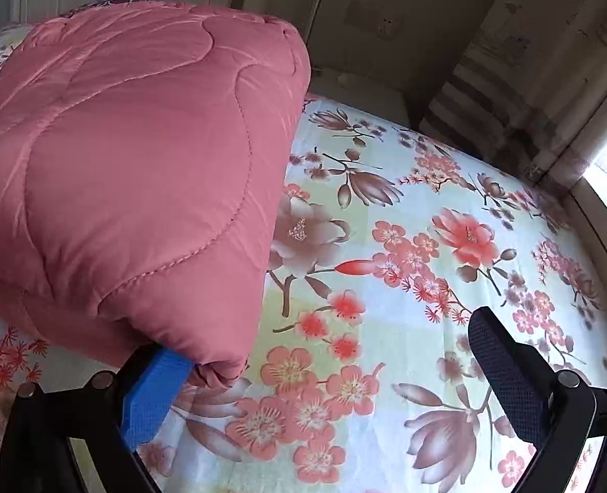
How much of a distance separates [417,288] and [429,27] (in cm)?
98.5

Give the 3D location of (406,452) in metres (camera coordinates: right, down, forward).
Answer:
(0.045, 0.097, 0.120)

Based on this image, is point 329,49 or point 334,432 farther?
point 329,49

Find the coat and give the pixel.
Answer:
(128, 172)

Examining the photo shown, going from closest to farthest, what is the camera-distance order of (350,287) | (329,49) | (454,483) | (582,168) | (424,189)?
(454,483), (350,287), (424,189), (582,168), (329,49)

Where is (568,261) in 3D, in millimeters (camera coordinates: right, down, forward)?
(301, 23, 271)

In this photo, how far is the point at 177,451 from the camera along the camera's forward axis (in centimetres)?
10.2

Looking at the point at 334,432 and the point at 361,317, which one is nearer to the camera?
the point at 334,432

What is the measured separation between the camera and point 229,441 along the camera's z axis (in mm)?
110

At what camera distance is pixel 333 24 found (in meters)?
0.83

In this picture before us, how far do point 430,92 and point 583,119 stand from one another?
2.397 feet

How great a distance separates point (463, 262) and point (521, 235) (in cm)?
12.0

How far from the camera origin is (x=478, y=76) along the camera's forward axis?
60.7cm

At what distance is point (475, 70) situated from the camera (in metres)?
0.61

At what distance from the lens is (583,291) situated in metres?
0.24

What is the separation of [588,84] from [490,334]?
19.18 inches

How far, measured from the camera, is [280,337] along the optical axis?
149 millimetres

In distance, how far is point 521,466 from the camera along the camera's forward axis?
116mm
